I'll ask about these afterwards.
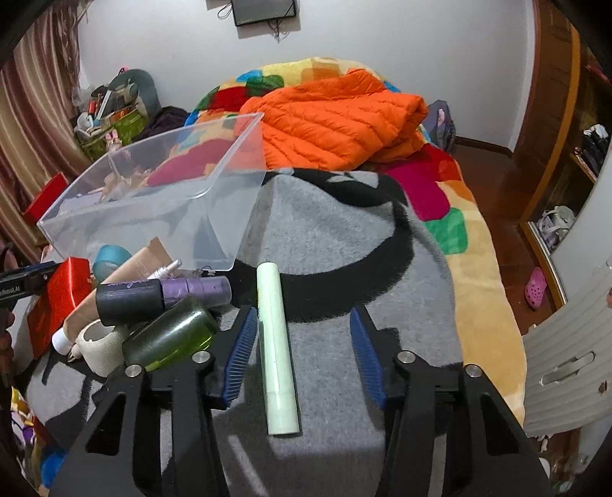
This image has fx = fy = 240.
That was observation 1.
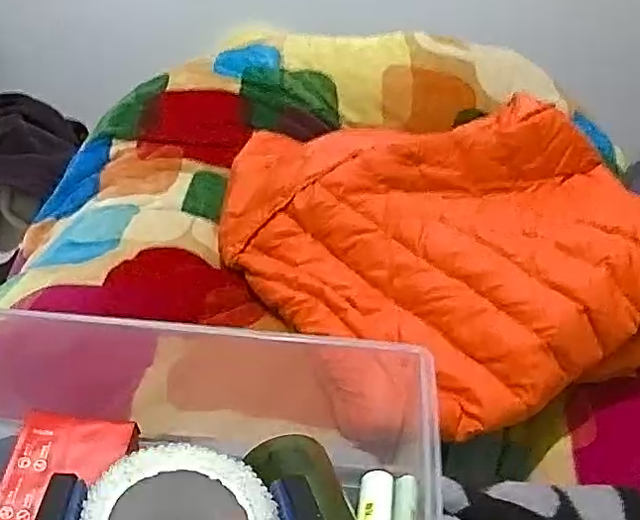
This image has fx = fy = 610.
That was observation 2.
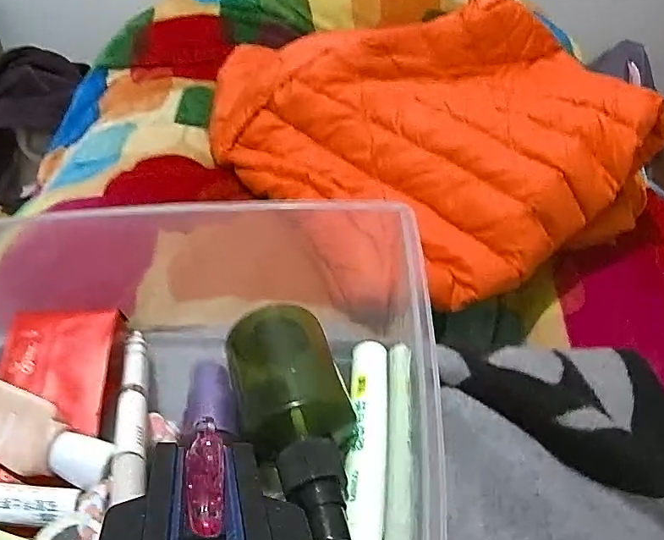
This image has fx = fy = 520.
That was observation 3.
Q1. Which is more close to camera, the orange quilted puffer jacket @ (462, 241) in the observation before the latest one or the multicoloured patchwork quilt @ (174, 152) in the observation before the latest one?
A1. The orange quilted puffer jacket, by the look of it.

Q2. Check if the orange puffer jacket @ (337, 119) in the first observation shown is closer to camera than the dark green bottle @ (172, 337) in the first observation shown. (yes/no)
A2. no

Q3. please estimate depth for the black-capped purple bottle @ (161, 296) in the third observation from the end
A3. The depth is 4.7 inches.

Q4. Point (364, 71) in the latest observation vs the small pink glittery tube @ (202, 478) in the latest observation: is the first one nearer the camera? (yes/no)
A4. no

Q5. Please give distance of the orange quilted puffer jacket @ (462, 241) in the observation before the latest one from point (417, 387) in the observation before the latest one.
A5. I get 11.6 inches.

